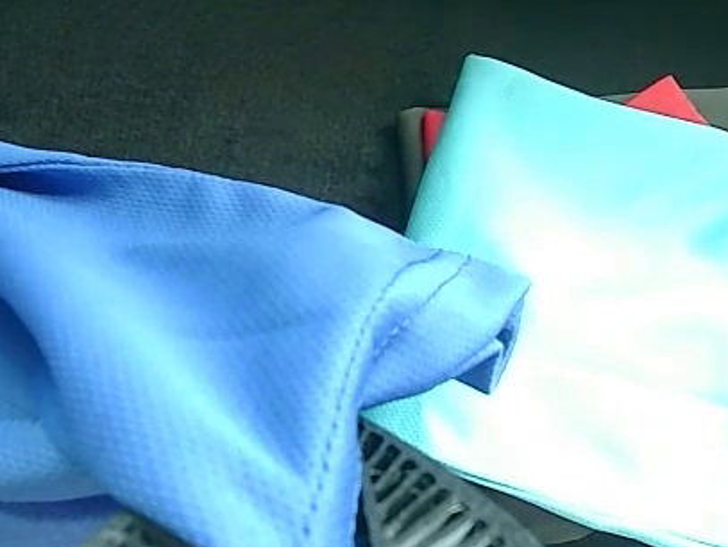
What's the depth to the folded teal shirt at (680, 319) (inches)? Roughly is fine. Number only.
10

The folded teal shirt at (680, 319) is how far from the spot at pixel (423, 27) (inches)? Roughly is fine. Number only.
6

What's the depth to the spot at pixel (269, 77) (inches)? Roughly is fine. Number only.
12

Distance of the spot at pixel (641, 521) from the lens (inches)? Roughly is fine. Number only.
9

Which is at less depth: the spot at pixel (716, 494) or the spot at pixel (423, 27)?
spot at pixel (716, 494)

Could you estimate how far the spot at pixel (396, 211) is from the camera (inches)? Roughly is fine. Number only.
12

